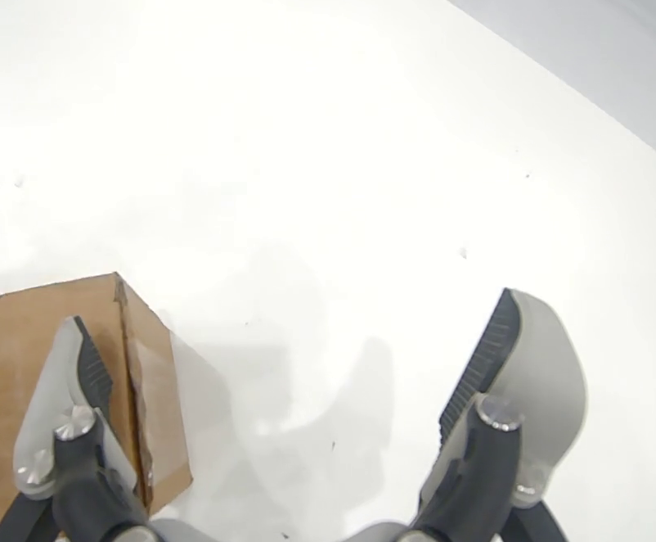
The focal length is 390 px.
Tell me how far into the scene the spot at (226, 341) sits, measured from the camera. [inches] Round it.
8 in

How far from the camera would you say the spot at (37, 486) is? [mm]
68 mm

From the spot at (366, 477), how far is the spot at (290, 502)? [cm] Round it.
4 cm

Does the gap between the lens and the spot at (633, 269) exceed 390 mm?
no

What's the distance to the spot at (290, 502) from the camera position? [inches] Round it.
7 in

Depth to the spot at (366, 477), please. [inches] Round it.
8 in

